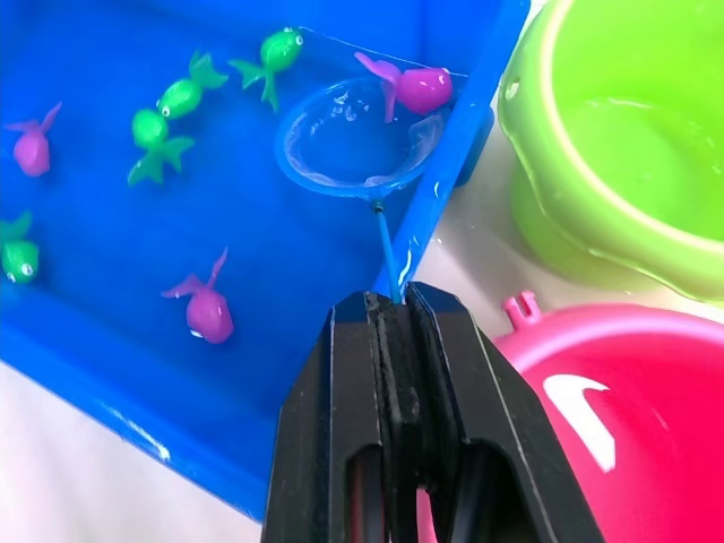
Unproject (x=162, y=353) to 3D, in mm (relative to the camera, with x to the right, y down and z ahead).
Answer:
(-87, 37, 193)

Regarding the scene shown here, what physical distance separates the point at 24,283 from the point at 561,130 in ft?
0.75

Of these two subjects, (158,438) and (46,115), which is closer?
(158,438)

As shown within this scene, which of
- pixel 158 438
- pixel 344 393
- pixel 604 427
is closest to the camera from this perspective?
pixel 344 393

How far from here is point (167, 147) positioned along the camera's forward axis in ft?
0.70

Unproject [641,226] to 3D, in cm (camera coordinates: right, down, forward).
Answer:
(7.6, -1.1, 11.9)

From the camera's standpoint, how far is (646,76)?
19.4 centimetres

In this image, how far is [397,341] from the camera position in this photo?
0.07 meters

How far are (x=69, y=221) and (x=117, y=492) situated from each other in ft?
0.42

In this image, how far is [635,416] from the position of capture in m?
0.17

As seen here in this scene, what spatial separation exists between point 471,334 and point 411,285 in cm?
2.3

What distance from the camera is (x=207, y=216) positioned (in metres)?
0.20

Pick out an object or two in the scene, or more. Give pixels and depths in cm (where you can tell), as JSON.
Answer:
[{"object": "pink fish", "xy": [420, 86], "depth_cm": 18.8}, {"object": "small blue hoop net", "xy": [356, 146]}]

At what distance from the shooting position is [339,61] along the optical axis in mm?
206

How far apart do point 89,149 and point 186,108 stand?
5.7cm

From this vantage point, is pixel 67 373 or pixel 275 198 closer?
pixel 67 373

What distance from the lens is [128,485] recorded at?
0.639 feet

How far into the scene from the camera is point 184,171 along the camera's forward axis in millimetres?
211
